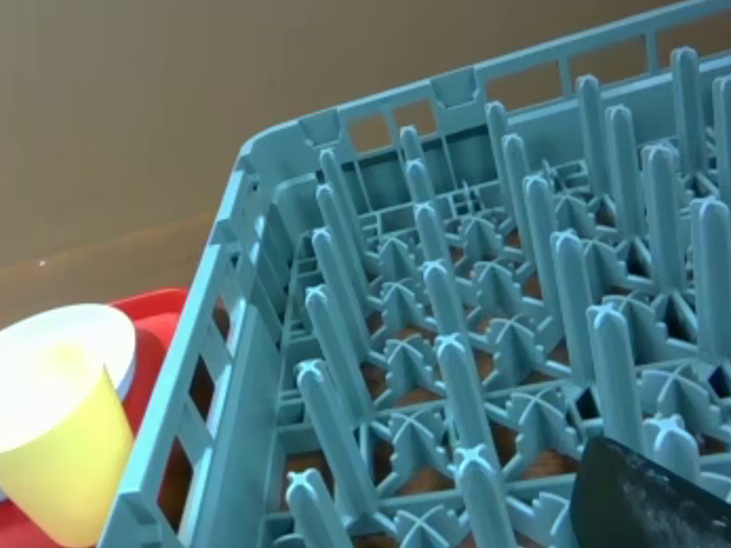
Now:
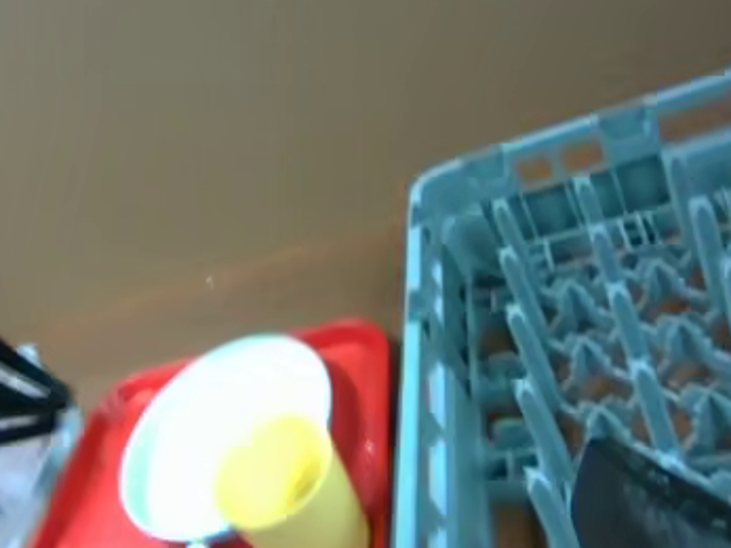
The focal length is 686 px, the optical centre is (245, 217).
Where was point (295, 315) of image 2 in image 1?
[122, 291]
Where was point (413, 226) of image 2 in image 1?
[237, 171]
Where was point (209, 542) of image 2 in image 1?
out of view
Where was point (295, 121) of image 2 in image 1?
[144, 90]
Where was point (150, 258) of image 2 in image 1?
out of view
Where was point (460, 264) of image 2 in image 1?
[289, 229]
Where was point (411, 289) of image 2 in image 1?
[221, 219]
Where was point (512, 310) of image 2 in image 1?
[318, 231]
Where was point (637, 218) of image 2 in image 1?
[465, 191]
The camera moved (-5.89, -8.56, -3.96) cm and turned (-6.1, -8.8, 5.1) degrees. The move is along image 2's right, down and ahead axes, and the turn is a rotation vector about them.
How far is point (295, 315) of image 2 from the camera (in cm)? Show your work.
In image 1: (122, 291)
Lens distortion: small
With the camera's turn undone = (122, 291) rotated by (6.1, 8.8, -5.1) degrees = (233, 223)
Disparity in y = 223 - 315 = -92 px
Pixels from centre = 223 - 217 = 6 px
Depth = (focal length × move down - pixels from centre × move ahead) / disparity = (686 × (-8.56) - 6 × (-3.96)) / (-92) = (-5872.16 - (-23.76)) / (-92) = -5848.4 / (-92) = 63.6 cm
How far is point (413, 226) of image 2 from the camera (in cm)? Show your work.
In image 1: (237, 171)
Lens distortion: small
With the camera's turn undone = (237, 171) rotated by (6.1, 8.8, -5.1) degrees = (336, 92)
Disparity in y = 92 - 226 = -134 px
Pixels from centre = 92 - 217 = -125 px
Depth = (focal length × move down - pixels from centre × move ahead) / disparity = (686 × (-8.56) - (-125) × (-3.96)) / (-134) = (-5872.16 - 495) / (-134) = -6367.16 / (-134) = 47.5 cm
